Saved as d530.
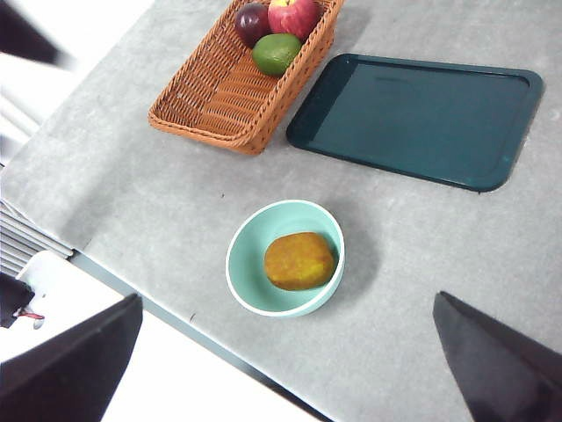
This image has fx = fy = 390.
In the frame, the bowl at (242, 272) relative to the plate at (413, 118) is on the left.
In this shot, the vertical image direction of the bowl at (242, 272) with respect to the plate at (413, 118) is down.
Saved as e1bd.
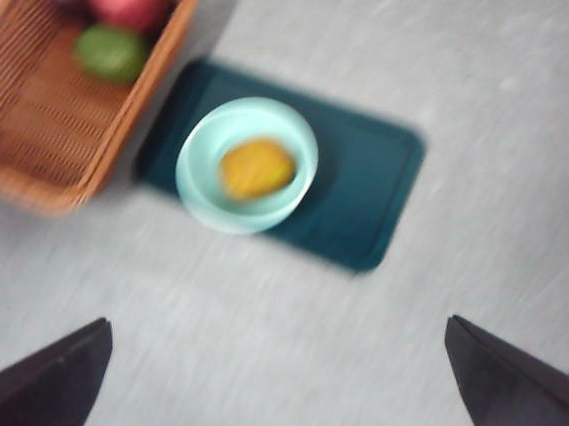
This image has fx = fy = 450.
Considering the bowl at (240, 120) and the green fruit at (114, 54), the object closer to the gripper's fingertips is the bowl.
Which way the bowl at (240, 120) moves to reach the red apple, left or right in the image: left.
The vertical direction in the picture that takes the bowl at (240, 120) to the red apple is up.
